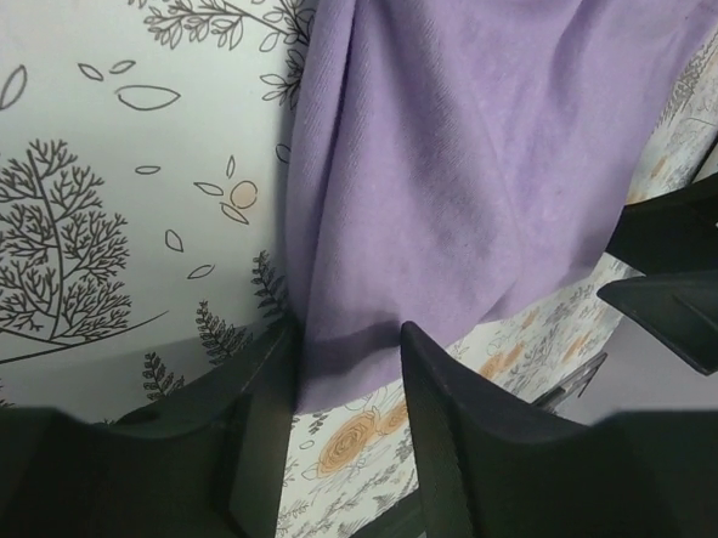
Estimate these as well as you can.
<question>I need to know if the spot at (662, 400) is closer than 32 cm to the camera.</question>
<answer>no</answer>
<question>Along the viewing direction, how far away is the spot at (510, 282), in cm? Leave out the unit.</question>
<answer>17.7</answer>
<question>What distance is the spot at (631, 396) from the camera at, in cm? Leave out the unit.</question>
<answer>77.7</answer>
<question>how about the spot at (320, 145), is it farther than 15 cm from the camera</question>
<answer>no</answer>
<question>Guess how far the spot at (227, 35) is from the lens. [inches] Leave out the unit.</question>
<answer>3.6</answer>
